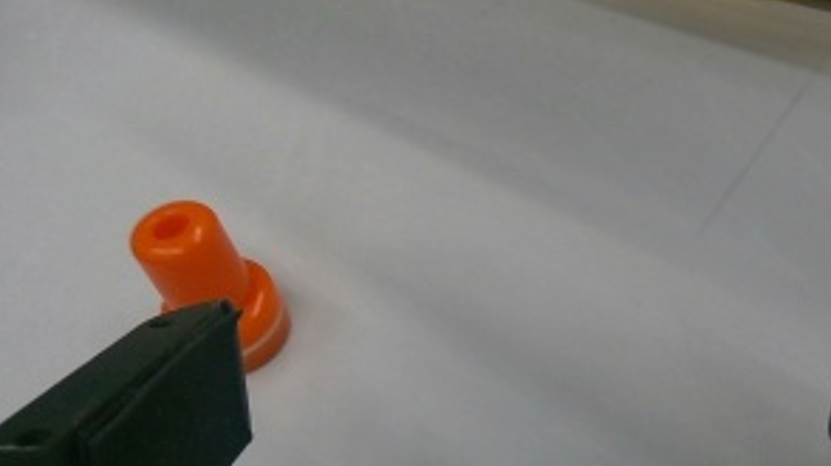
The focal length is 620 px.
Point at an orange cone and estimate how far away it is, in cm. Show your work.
Pixel: (202, 278)
Endpoints: (148, 216), (274, 354)
Size in the image = √((274 − 148)² + (354 − 216)²) = 187 px
True size ≈ 4.0 cm
Distance from the camera = focal length × true size ÷ size in the image = 620 × 4.0 ÷ 187 = 13.3 cm
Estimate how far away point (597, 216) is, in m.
0.171
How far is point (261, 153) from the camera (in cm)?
19.6
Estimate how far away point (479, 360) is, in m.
0.144
